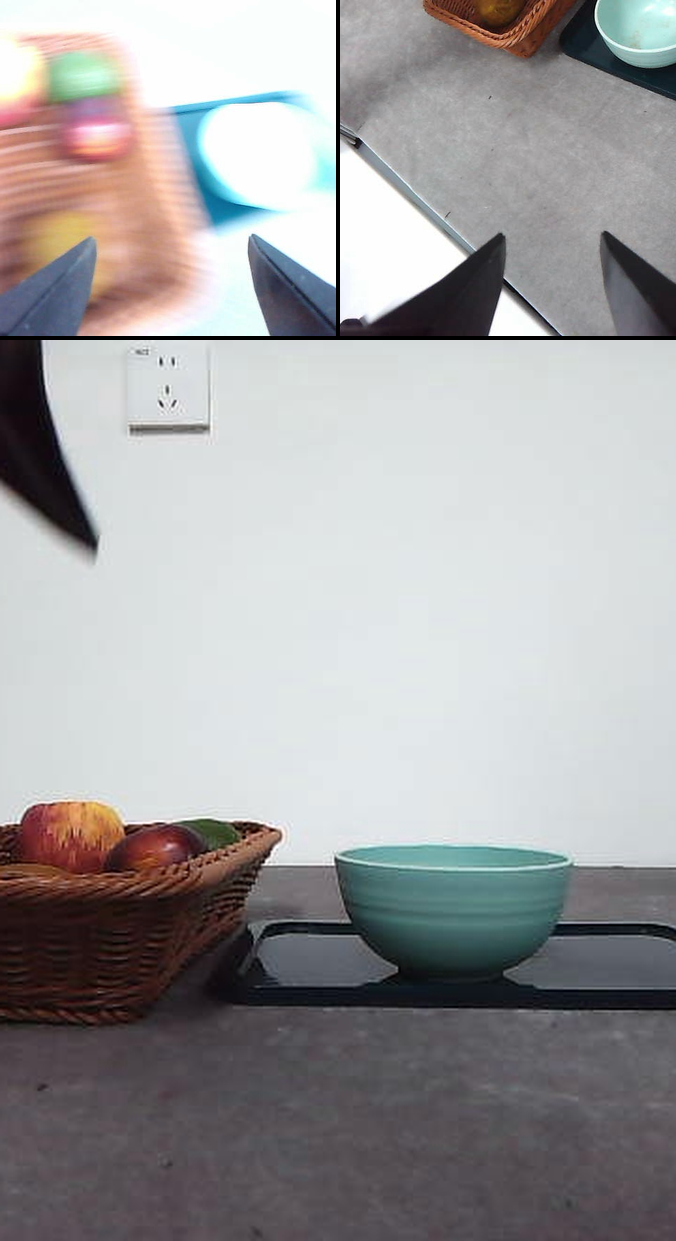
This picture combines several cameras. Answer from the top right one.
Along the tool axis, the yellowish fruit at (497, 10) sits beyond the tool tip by 13.6 in.
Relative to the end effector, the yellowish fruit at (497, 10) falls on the left.
